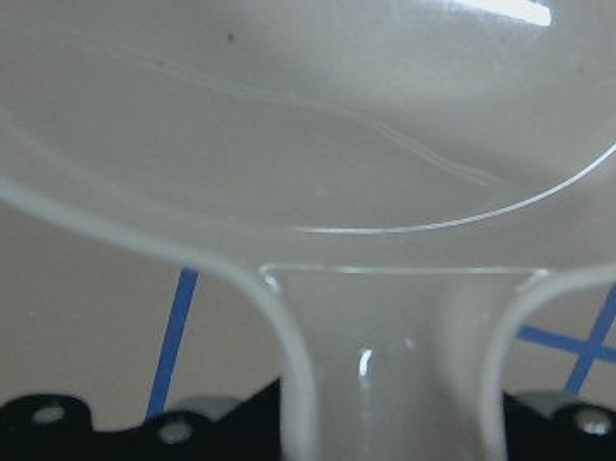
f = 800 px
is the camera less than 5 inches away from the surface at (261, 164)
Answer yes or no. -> No.
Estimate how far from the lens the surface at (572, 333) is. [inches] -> The depth is 18.3 inches.
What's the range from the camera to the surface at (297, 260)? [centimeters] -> Looks like 13.7 centimeters.
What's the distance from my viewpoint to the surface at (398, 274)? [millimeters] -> Around 131 millimeters.
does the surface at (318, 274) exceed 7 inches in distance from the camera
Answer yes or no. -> No.
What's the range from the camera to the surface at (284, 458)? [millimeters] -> Approximately 109 millimeters.
